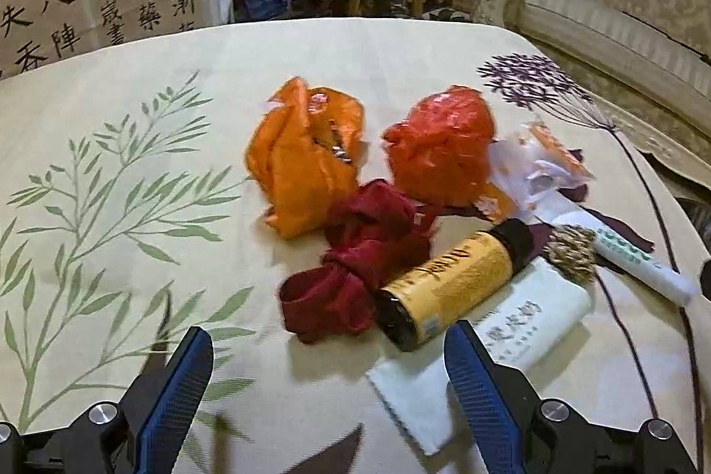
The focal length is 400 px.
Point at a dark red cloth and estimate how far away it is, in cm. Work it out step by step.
Location: (378, 236)
Opposite edges: (307, 343), (404, 196)
Size in pixels = sqrt((404 - 307)^2 + (343 - 196)^2) = 176 px
Actual size: about 6.5 cm
Distance from the camera = focal length * actual size / size in pixels = 400 * 6.5 / 176 = 14.8 cm
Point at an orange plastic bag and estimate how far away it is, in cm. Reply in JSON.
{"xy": [302, 151], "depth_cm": 15.3}
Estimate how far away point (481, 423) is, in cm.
8.3
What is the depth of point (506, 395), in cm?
7.9
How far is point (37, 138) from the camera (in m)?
0.24
